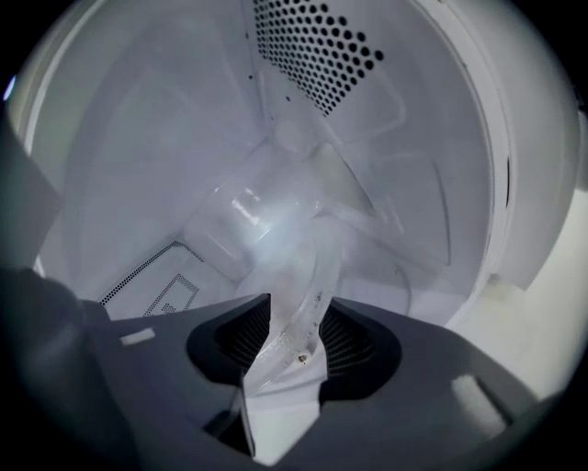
> From the camera's viewpoint, is the surface at x=217, y=185 closer in than the surface at x=176, y=283? Yes or no?
No.
> How far into the scene is the turntable plate at x=275, y=230, counting from the camera?
About 317 millimetres.
> How far does the surface at x=264, y=270 lie from the point of view of this shot?
About 272 millimetres.
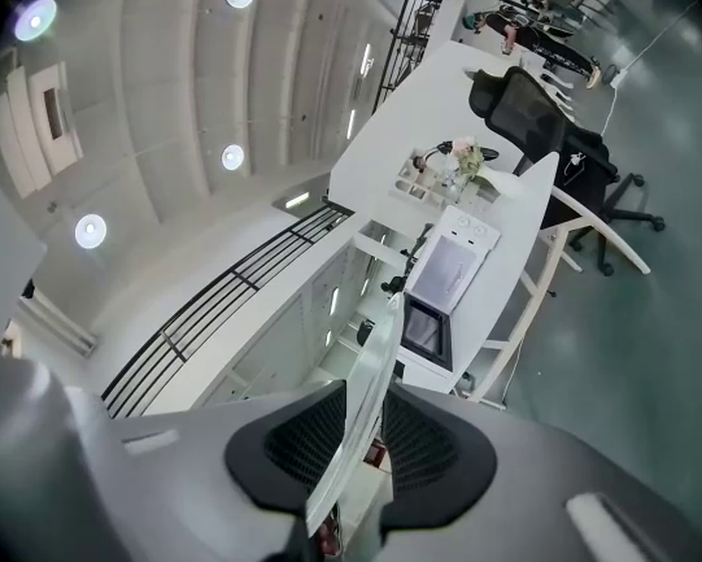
> From the camera's viewpoint, is the surface at x=325, y=417 closer in than the surface at x=432, y=417? Yes or no?
No.
> How far into the scene is the surface at x=406, y=436, counting from the camera?
About 73 millimetres.
> How far does the surface at x=400, y=423 lie from the point of view of this shot?
About 79 millimetres.
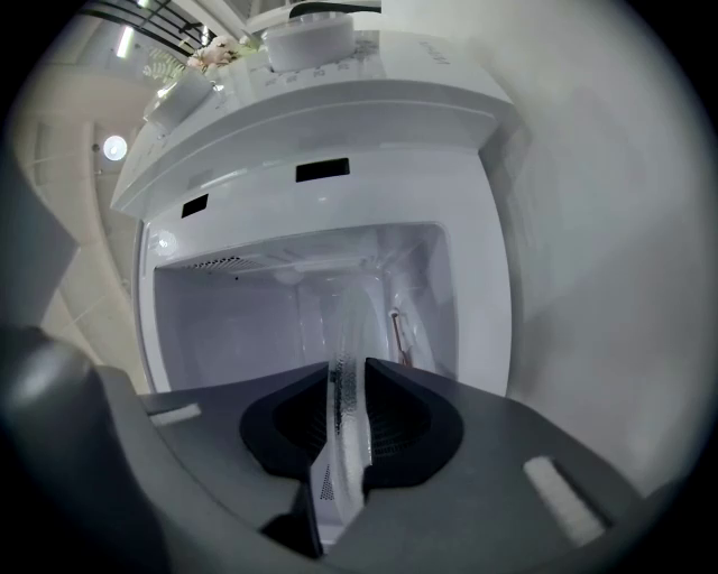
> From the camera's viewpoint, is the surface at x=453, y=377 closer in than the surface at x=319, y=371? Yes or no?
Yes.
> How far into the scene is the surface at x=495, y=286, counting from the camera?
About 64 millimetres.
> How far does the surface at x=445, y=298 lie from the point of view of this shot?
About 72 millimetres.
